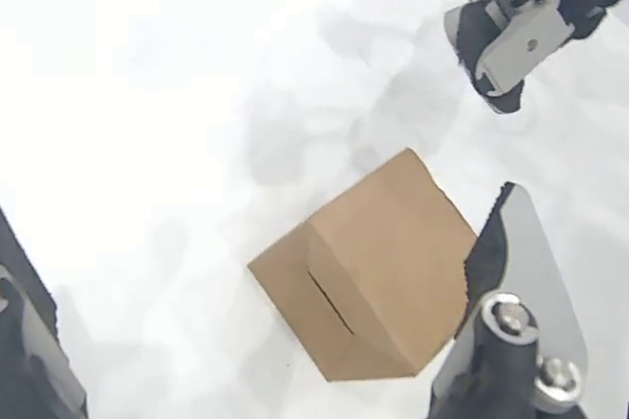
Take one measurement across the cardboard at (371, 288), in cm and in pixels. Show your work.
True span ≈ 10.9 cm
Endpoints: (300, 339), (465, 222)
Span in the image = √((465 − 300)² + (339 − 222)²) = 202 px
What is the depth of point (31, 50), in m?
0.29
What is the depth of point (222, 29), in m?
0.35
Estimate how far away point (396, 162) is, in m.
0.24
